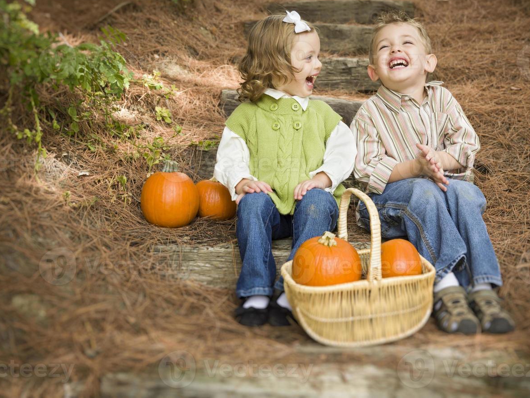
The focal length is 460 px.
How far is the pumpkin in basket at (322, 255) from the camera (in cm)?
188.3
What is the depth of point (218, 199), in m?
2.729
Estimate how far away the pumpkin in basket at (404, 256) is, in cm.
196.4
